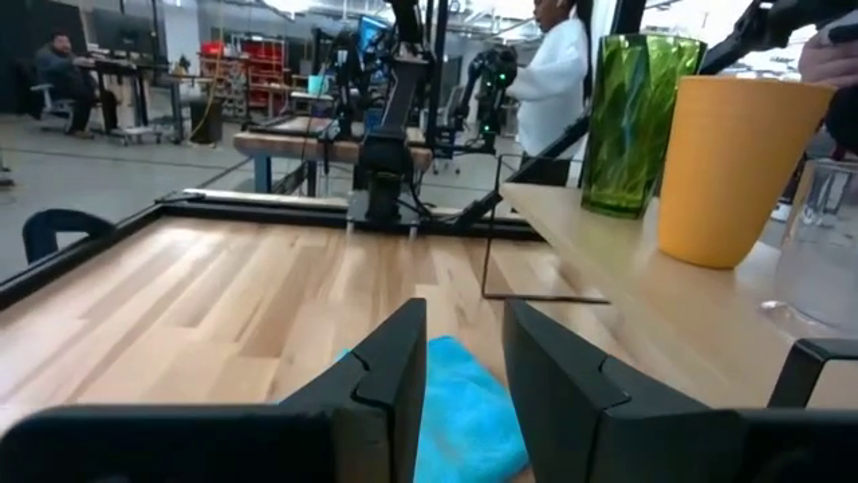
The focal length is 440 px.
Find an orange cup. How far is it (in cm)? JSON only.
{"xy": [746, 120], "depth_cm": 26.0}
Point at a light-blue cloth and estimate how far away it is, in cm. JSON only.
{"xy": [472, 451], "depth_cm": 29.7}
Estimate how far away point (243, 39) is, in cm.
439.4
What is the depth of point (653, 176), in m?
0.41
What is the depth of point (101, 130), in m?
4.42
